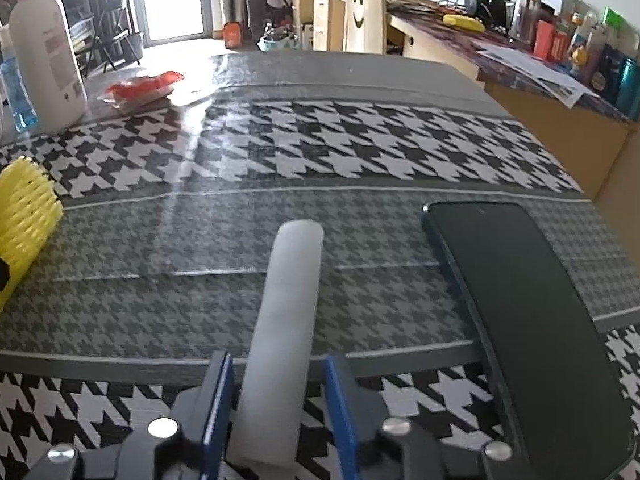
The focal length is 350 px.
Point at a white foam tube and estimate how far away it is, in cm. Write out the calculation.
Location: (286, 317)
Endpoints: (251, 339), (311, 349)
Size in the image = sqrt((311 - 251)^2 + (349 - 339)^2) = 61 px
Physical size ≈ 2.3 cm
Distance from the camera = focal length * physical size / size in the image = 350 * 2.3 / 61 = 13.2 cm
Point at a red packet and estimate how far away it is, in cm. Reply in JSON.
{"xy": [141, 91], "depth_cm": 26.3}
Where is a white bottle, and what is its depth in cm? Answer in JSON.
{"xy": [48, 55], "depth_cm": 21.0}
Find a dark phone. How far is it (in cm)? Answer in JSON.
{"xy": [532, 317], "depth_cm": 12.5}
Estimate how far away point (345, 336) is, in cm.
13.9
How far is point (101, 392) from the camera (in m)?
0.123
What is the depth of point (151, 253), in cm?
16.7
